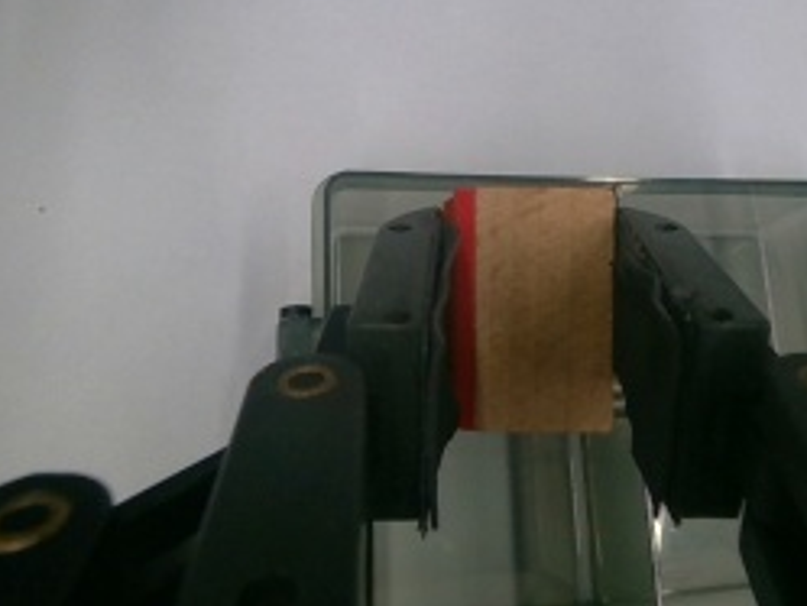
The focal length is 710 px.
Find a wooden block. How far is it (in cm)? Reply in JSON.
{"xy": [533, 260], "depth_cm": 8.5}
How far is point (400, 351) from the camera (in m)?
0.068
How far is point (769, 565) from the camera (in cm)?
6.5
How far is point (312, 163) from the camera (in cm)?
18.8
